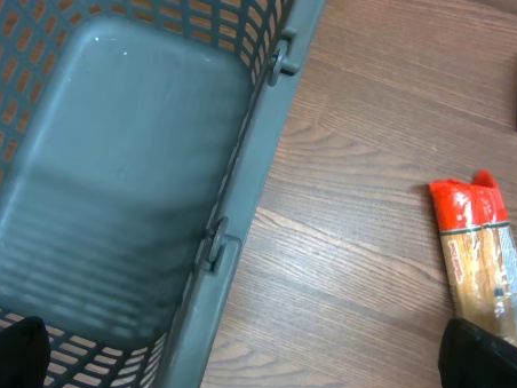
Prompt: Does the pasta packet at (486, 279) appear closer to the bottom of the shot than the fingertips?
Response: No.

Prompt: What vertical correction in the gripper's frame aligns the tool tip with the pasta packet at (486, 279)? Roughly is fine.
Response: 0.19 m down.

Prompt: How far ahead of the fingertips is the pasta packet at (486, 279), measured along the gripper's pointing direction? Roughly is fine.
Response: 0.28 m.

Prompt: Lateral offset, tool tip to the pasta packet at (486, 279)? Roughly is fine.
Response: 0.29 m right.

